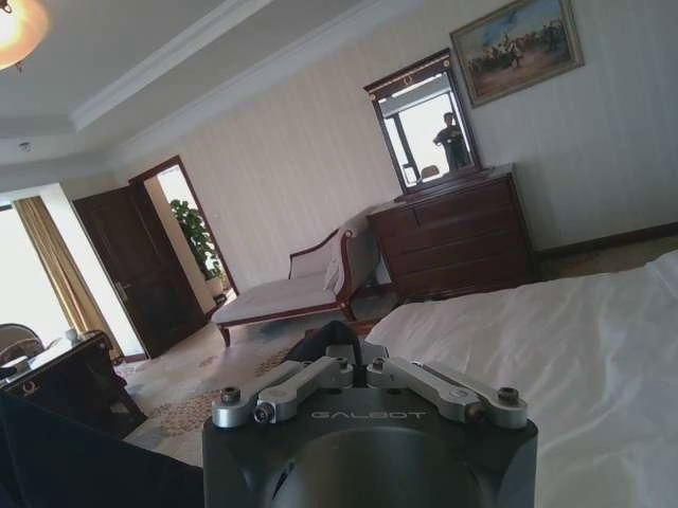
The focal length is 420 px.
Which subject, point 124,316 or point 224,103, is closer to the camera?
point 224,103

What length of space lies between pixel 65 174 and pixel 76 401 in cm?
266.1

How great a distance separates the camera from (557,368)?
1.136 metres

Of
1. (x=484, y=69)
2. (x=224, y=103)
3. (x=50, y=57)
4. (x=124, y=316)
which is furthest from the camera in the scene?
(x=124, y=316)

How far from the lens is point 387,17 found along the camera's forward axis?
3294mm

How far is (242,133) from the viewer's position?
165.25 inches

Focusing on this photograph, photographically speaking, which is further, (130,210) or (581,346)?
(130,210)

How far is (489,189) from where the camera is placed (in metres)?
2.985

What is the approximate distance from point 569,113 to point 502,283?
1.342 metres

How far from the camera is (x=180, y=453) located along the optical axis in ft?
8.595

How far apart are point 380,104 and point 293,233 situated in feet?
5.178

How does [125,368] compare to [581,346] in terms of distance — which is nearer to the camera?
[581,346]

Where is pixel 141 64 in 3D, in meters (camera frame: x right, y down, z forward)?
(-1.475, -1.478, 3.142)

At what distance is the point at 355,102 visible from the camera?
3.631m

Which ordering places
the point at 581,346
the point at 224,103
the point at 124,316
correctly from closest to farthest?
1. the point at 581,346
2. the point at 224,103
3. the point at 124,316

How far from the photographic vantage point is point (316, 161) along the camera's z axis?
3.975 m

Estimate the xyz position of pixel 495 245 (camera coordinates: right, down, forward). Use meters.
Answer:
(1.204, -0.090, 3.105)

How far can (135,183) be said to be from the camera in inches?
197.76

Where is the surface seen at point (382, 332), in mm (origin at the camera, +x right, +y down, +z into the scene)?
(204, 320, 1747)

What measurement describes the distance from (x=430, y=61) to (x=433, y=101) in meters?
0.294

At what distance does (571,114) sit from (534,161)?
1.324 feet

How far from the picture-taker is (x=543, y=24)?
2.902 meters

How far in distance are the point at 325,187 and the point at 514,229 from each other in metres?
1.793
